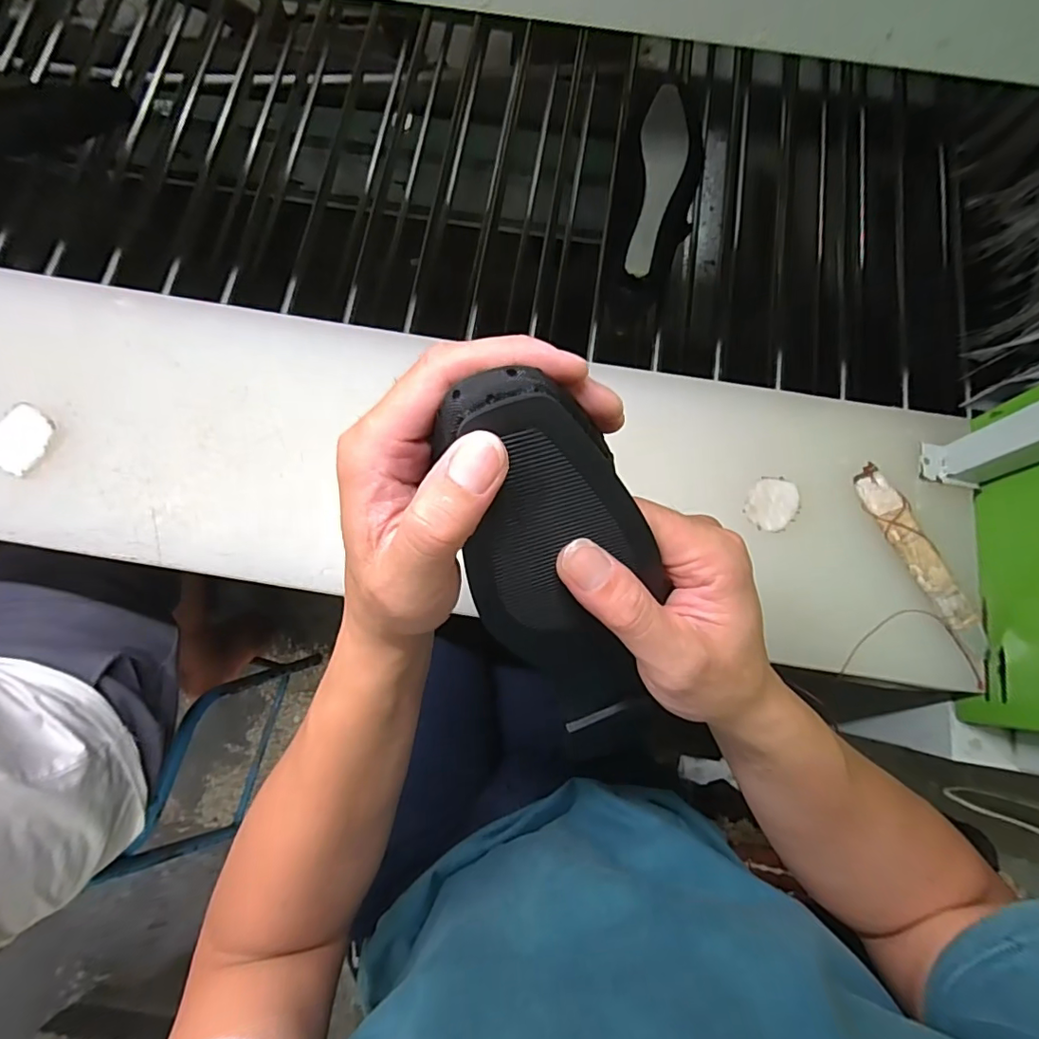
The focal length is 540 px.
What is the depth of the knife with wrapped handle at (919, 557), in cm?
43.9
